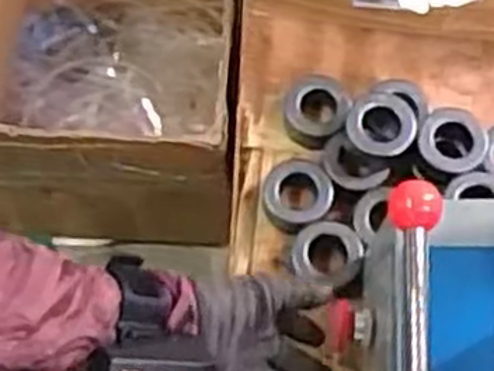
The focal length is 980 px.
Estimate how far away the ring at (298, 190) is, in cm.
88.9
